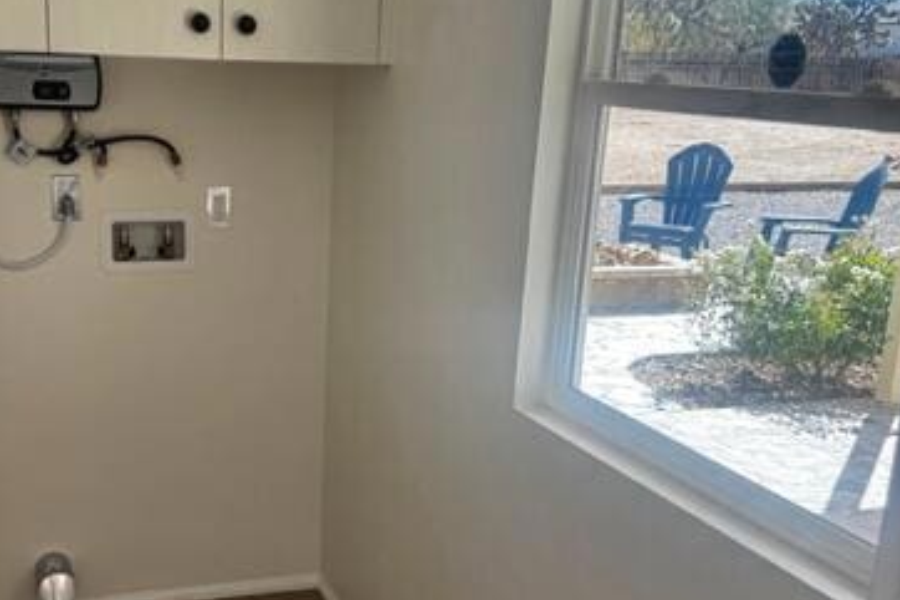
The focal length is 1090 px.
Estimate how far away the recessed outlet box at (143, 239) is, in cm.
295.1
